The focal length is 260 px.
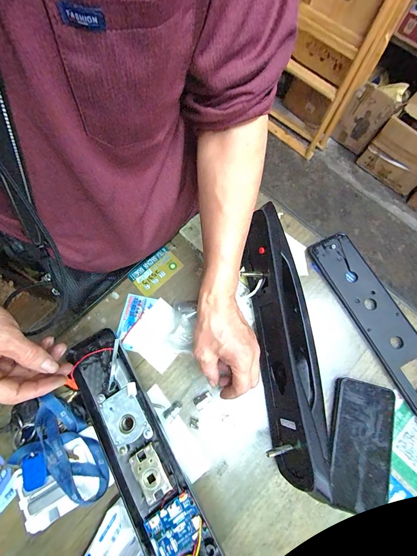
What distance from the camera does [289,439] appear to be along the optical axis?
34.3cm

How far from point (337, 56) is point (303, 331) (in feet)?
4.87

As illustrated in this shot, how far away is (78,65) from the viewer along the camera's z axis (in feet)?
0.50

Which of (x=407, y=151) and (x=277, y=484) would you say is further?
(x=407, y=151)

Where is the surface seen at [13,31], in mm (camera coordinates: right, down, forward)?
(-100, -126, 134)

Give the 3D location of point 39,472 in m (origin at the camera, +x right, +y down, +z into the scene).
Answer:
(-0.221, 0.255, 0.345)

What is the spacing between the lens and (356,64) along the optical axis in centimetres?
113.2

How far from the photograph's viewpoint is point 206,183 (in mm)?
309

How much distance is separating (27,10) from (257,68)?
0.17m

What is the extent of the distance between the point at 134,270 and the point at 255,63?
33.4 centimetres

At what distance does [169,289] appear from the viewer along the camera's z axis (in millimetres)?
447

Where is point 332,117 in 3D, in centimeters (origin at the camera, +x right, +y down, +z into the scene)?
(66.4, -86.2, 140.7)

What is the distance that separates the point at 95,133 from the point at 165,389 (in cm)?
34.7

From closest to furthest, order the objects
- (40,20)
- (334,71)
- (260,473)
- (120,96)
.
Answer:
(40,20)
(120,96)
(260,473)
(334,71)

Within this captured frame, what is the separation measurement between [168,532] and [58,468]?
0.16 metres

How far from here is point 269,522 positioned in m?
0.36

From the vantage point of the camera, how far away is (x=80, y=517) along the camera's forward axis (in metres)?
0.36

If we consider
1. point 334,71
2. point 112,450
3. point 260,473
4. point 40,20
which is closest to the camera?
point 40,20

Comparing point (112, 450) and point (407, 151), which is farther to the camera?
point (407, 151)

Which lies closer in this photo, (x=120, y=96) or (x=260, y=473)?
(x=120, y=96)

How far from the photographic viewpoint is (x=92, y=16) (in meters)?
0.13

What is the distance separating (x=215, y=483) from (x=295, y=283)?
30.5 centimetres

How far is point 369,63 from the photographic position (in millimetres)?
1174
